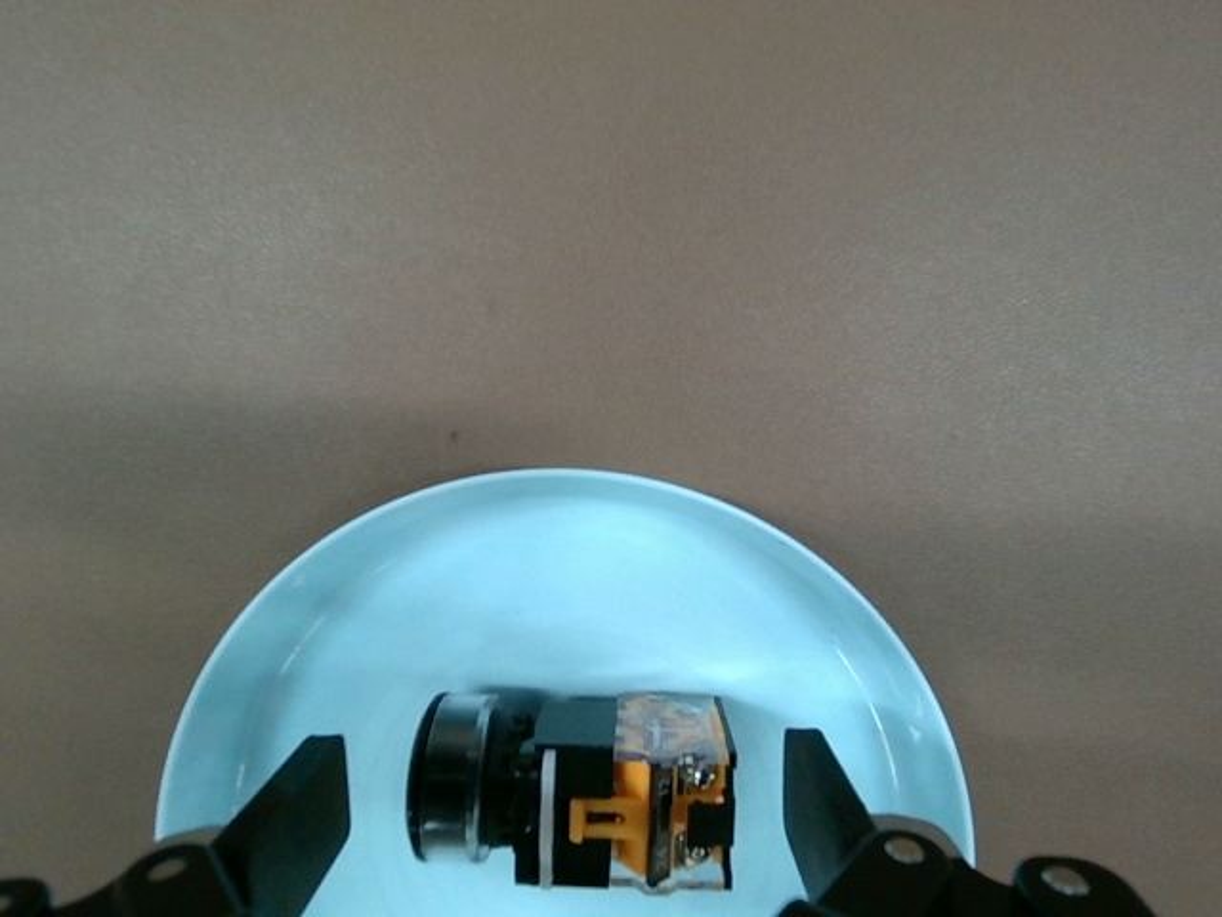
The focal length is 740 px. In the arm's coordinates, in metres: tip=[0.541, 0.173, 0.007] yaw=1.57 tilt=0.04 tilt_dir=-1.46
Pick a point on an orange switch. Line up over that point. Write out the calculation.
Orange switch: at (621, 791)
Where the gripper would land: (570, 746)
Offset right in the picture ≈ 0.012 m
Offset up in the picture ≈ -0.002 m
Picture right, in the arm's axes = (cos(yaw), sin(yaw)) = (cos(1.57), sin(1.57)) = (0.001, 1.000)
Picture up, in the arm's axes = (-sin(yaw), cos(yaw)) = (-1.000, 0.001)
Move = offset right * picture right + offset up * picture up = 0.012 * (0.001, 1.000) + (-0.002) * (-1.000, 0.001) = (0.002, 0.012) m
Target = tip + move = (0.541, 0.173) + (0.002, 0.012) = (0.543, 0.185) m
Distance to move = sqrt(0.002^2 + 0.012^2) = 0.012 m
Lined up before the move (within 0.02 m)? 0.012 < 0.02, so yes
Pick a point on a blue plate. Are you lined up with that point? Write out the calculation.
Blue plate: at (575, 575)
Where the gripper would land: (570, 746)
Offset right in the picture ≈ 0.000 m
Offset up in the picture ≈ 0.035 m
Picture right, in the arm's axes = (cos(yaw), sin(yaw)) = (cos(1.57), sin(1.57)) = (0.001, 1.000)
Picture up, in the arm's axes = (-sin(yaw), cos(yaw)) = (-1.000, 0.001)
Move = offset right * picture right + offset up * picture up = 0.000 * (0.001, 1.000) + 0.035 * (-1.000, 0.001) = (-0.035, 0.000) m
Target = tip + move = (0.541, 0.173) + (-0.035, 0.000) = (0.506, 0.173) m
Distance to move = sqrt((-0.035)^2 + 0.000^2) = 0.035 m
Lined up (within 0.02 m)? 0.035 >= 0.02, so no
